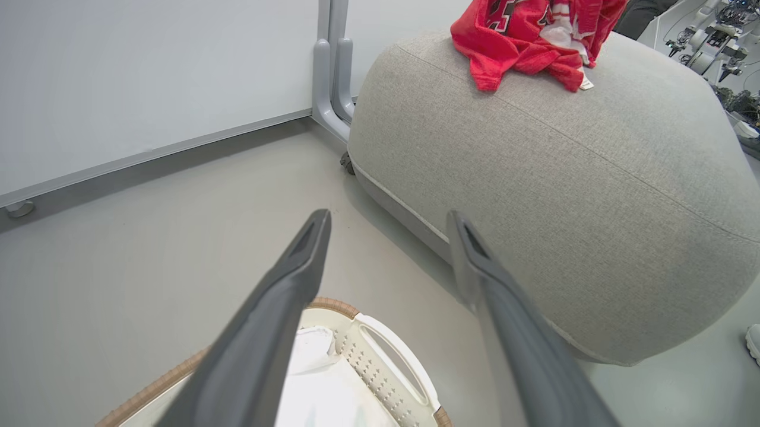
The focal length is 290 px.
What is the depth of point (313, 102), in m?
0.707
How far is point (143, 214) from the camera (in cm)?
50.0
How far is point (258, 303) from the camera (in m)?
0.063
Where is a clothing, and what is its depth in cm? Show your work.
Location: (516, 41)
Edge pixels: (454, 46), (601, 46)
Apparent span = 601 - 454 = 147 px
True span: about 18.7 cm
Distance = focal length * true span / apparent span = 290 * 18.7 / 147 = 36.9 cm
